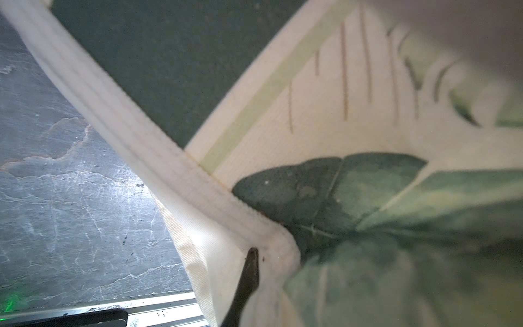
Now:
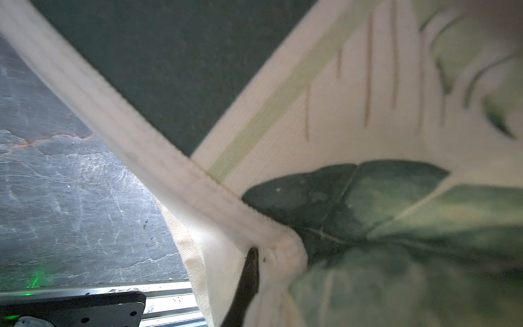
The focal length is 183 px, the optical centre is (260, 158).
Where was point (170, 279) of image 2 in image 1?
[153, 294]
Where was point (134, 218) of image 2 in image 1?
[112, 235]
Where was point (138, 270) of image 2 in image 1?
[119, 287]
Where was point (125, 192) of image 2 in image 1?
[102, 210]
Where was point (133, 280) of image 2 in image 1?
[114, 297]
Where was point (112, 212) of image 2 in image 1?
[90, 230]
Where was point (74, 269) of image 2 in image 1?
[50, 291]
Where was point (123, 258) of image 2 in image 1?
[103, 276]
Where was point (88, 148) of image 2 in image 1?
[62, 168]
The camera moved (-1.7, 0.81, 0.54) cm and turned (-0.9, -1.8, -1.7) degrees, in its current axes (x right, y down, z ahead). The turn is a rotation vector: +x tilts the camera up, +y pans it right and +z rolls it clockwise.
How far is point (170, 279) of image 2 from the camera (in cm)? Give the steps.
Match in image 1: (153, 294)
Lens distortion: small, but non-square pixels can throw off triangulation
Depth by eye ≈ 21.6 cm
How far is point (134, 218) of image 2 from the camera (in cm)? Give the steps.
Match in image 1: (112, 235)
Lens distortion: small, but non-square pixels can throw off triangulation
Depth by eye ≈ 17.9 cm
